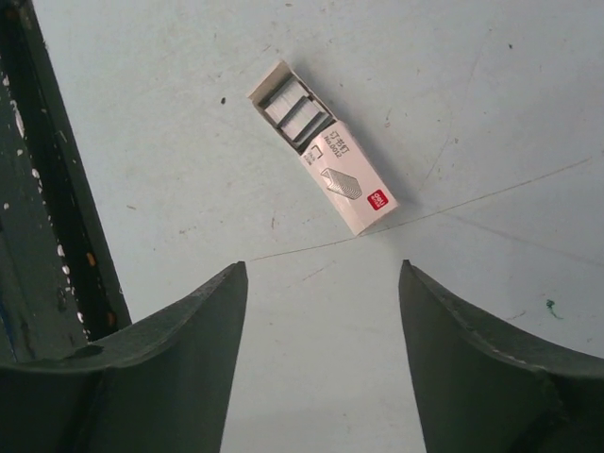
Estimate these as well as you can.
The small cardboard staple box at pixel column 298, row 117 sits 4 in from the gripper's fingertips.
